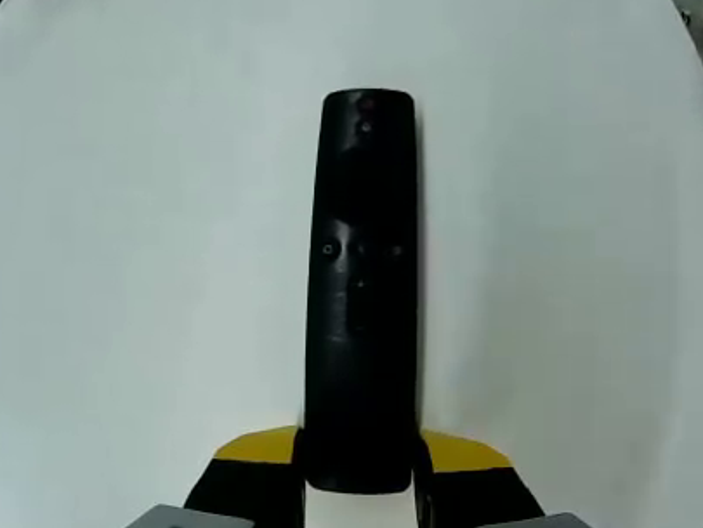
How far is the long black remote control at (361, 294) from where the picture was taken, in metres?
0.115
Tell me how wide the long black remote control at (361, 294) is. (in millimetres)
35
